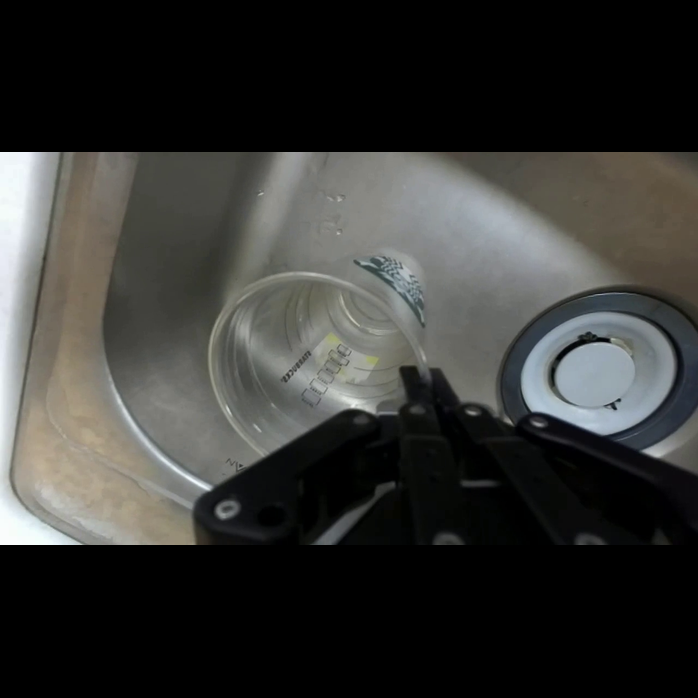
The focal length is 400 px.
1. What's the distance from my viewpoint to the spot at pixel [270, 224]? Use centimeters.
36.7 cm, roughly.
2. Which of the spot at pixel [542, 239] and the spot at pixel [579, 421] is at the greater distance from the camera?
The spot at pixel [579, 421] is the farther one.
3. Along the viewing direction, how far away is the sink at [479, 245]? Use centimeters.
About 35.7 cm from the camera.
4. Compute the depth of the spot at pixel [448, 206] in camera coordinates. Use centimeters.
I'd say 34.7 cm.
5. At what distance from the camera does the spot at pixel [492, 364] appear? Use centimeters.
About 40.7 cm from the camera.
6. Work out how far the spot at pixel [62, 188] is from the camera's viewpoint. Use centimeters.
Depth: 20.4 cm.
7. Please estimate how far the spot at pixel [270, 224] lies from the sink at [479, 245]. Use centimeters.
roughly 19.0 cm
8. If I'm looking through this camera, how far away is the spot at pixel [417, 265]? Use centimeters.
It's about 37.3 cm away.
